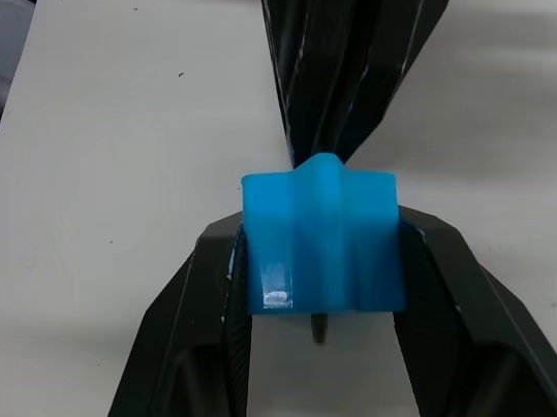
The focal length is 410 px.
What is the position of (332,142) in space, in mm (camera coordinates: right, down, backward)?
(11, -14, -85)

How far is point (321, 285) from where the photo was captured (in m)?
0.07

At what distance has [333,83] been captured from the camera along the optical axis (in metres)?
0.07

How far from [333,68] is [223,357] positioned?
0.05m

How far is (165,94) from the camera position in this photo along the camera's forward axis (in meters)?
0.12

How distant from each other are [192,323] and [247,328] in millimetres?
21

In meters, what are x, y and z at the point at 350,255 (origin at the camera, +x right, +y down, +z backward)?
(0.014, 0.009, -0.077)

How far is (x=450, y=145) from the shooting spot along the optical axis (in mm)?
102

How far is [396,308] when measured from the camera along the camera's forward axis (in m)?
0.08

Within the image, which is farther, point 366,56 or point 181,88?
point 181,88

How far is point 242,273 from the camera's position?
0.251 feet

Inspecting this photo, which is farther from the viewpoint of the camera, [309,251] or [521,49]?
[521,49]

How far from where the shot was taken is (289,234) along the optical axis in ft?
0.26

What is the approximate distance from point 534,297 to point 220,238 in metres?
0.07

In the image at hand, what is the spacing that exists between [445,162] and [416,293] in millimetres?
42

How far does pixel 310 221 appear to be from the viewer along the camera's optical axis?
0.256 feet

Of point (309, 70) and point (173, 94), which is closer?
point (309, 70)

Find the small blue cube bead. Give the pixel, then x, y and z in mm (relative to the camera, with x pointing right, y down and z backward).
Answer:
(320, 245), at (8, 7, -76)
